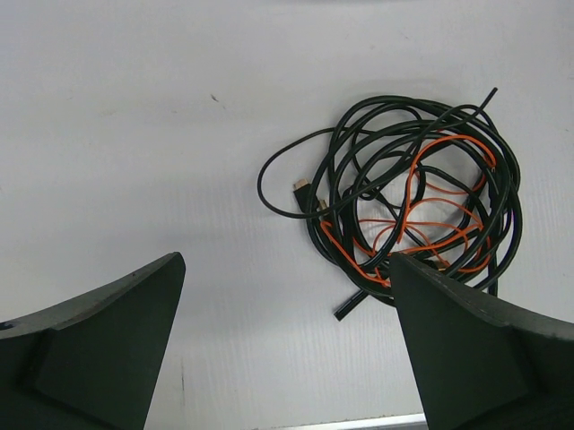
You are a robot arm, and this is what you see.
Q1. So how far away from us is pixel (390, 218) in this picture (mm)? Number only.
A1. 285

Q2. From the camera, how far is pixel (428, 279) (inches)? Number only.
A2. 4.3

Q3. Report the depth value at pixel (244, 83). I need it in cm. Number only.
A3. 28.2

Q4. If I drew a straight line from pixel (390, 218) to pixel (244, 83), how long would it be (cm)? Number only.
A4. 16.0

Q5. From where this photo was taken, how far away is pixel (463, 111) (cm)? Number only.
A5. 28.5

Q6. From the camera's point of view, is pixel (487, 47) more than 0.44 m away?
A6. No

